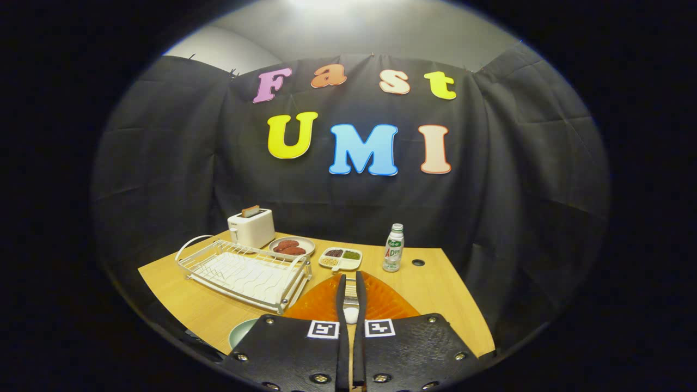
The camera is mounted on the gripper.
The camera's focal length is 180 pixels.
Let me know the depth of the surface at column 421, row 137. about 31.4 inches
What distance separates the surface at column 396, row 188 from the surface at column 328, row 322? about 33.2 inches
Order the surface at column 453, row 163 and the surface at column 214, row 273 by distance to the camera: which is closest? the surface at column 214, row 273
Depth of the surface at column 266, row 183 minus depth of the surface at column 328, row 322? about 33.5 inches
